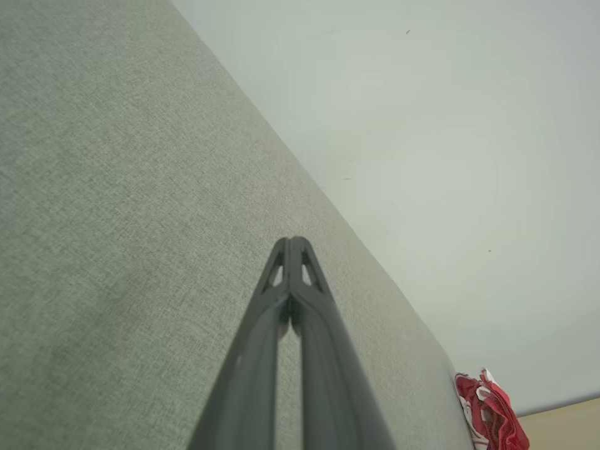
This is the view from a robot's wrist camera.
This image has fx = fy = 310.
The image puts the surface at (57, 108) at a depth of 14.5 centimeters.
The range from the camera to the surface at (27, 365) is 9.7 centimeters.
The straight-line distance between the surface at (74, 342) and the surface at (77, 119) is 11.5 centimeters.
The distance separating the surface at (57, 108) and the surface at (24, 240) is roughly 7.6 centimeters.
